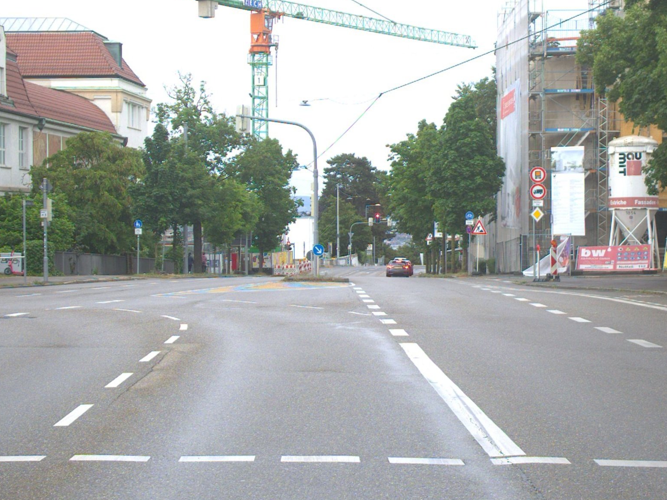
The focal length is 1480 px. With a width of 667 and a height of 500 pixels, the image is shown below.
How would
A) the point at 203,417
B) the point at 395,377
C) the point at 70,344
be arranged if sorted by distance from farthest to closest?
the point at 70,344, the point at 395,377, the point at 203,417

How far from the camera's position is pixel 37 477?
30.2 ft

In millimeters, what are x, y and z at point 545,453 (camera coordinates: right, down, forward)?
(1470, 1400, 10250)

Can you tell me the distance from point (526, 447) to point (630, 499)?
6.88ft

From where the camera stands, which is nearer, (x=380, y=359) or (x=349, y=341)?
(x=380, y=359)

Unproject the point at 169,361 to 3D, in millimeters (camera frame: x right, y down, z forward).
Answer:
(-1968, 1326, 17744)

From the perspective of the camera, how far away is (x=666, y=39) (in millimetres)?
46285

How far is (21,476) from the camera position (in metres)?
9.18

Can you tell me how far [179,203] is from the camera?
255 ft

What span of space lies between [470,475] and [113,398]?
201 inches

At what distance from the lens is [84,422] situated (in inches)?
473

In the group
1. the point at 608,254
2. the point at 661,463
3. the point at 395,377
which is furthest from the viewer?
the point at 608,254

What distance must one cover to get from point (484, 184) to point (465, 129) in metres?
3.46

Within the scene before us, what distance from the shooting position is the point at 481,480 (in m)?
9.34

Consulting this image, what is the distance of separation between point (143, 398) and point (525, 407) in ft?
11.5

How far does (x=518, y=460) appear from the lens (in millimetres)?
10039

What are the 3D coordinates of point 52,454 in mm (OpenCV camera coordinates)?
(-1920, 1395, 10134)

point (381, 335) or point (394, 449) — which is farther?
point (381, 335)

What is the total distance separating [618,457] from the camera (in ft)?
33.9

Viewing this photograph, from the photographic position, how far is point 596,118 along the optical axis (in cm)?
7639

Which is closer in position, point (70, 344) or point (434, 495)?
point (434, 495)

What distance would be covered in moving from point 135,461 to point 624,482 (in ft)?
10.4

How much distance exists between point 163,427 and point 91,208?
227 feet
